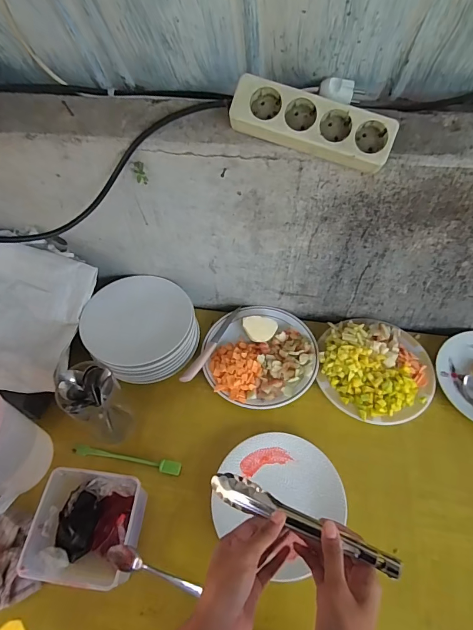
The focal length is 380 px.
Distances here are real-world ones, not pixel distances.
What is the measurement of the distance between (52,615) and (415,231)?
0.768 metres

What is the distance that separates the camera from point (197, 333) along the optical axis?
0.733 m

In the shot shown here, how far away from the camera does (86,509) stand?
1.831 ft

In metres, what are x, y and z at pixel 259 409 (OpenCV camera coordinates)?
(0.042, 0.170, 0.676)

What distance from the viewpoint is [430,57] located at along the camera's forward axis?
482 millimetres

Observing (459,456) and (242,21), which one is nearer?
(242,21)

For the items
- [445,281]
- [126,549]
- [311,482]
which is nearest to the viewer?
[126,549]

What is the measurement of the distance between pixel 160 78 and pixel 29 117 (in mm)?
190

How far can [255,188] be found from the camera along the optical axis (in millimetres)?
558

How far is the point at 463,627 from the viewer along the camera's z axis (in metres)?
0.516

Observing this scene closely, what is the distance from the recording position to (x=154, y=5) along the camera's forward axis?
0.426 m

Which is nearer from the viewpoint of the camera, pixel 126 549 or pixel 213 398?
pixel 126 549

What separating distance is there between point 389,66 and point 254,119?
0.209 m

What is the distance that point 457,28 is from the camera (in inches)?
16.98

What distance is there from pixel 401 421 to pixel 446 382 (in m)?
0.129

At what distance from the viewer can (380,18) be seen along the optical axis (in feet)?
1.374

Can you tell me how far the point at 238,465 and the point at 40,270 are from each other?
1.603 feet

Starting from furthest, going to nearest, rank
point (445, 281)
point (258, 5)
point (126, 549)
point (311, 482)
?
1. point (445, 281)
2. point (311, 482)
3. point (126, 549)
4. point (258, 5)

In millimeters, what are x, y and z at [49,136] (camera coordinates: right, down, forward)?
(-261, -249, 524)

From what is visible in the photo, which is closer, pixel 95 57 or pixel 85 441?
pixel 95 57

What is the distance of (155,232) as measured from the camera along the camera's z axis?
66.0 centimetres

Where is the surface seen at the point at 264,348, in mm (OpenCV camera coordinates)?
(55, 66, 741)

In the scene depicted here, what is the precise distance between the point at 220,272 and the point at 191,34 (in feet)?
1.234
